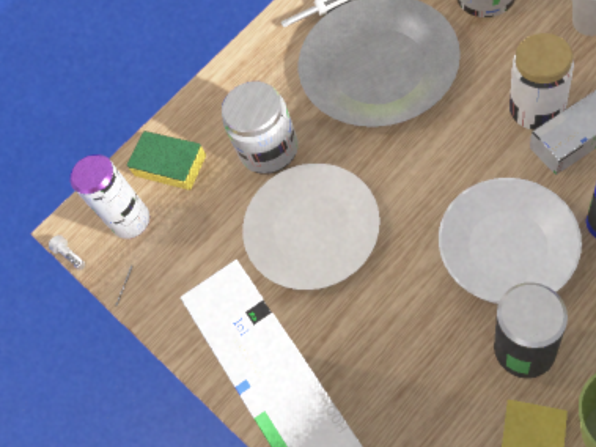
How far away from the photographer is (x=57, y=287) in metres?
1.906

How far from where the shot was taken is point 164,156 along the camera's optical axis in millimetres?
1055

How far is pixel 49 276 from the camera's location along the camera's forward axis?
1.922m

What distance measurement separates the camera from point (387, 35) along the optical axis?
110.6cm

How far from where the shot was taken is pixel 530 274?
3.035ft

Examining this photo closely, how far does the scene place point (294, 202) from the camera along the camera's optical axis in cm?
102.1

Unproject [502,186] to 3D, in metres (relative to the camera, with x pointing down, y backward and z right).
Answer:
(-0.044, -0.961, 0.244)

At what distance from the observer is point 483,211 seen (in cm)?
96.5

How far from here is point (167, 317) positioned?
99.1 cm

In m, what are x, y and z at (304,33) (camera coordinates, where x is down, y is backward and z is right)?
(-0.270, -1.139, 0.009)

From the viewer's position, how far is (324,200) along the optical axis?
3.327 feet
